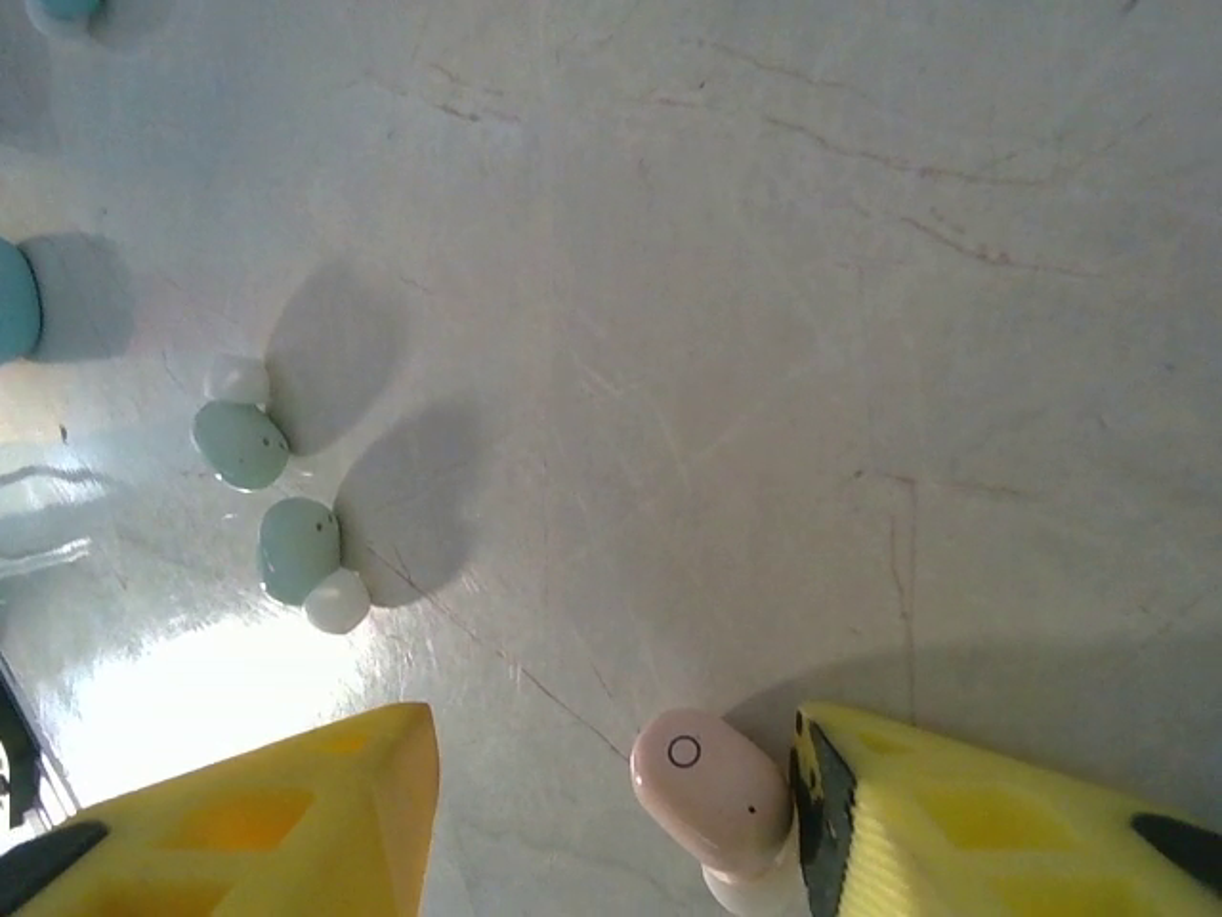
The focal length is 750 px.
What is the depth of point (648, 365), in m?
0.10
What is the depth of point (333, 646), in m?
0.16
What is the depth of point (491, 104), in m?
0.10
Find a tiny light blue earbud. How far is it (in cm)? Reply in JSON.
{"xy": [298, 533], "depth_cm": 14.2}
